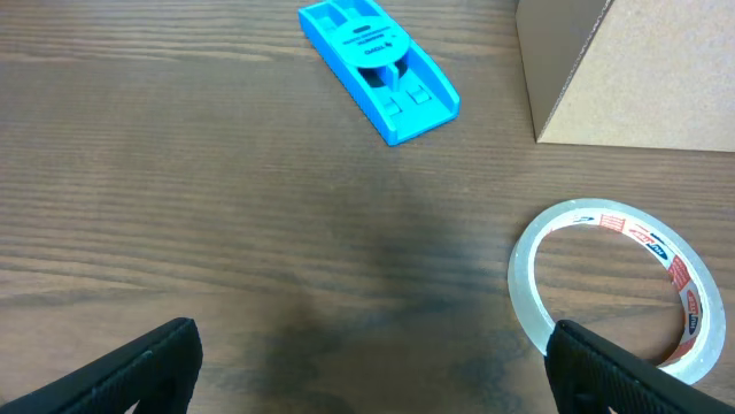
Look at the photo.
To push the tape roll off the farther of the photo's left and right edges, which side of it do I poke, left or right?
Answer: right
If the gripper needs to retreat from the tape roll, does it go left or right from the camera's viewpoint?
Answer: left
